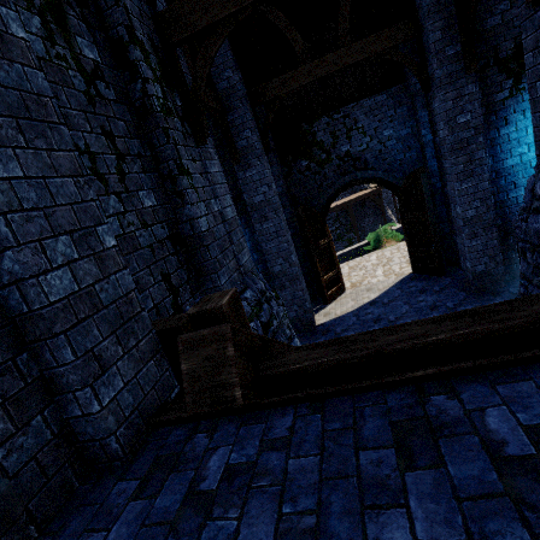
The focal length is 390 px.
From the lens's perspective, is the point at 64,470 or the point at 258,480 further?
the point at 64,470

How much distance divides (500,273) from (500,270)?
0.07 m

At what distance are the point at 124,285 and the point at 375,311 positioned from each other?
388 inches

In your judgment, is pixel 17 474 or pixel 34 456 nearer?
pixel 17 474

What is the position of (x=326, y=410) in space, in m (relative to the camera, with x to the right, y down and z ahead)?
(0.35, 0.89, 2.35)

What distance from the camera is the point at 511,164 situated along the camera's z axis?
33.9 feet

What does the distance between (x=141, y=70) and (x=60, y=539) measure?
4664mm

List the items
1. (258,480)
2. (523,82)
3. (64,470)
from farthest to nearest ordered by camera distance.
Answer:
(523,82) → (64,470) → (258,480)

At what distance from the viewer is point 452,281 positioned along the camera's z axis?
483 inches

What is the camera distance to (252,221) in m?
11.4

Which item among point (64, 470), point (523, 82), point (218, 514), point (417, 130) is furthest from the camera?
point (417, 130)

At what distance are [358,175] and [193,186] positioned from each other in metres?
9.46

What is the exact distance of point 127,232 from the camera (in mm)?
3806

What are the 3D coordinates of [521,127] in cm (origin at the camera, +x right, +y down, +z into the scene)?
(596, -332, 1011)

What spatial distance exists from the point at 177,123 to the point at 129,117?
30.5 inches

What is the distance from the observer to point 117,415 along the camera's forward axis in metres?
2.46

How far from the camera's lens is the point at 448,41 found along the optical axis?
9.69 m

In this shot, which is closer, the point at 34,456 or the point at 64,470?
the point at 34,456

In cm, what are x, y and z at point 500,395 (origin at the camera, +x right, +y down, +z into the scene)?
(120, 67, 203)

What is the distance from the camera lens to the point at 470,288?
36.4 ft

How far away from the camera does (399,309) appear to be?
11415 millimetres

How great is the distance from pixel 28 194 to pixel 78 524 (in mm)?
1962

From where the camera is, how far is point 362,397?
7.79ft
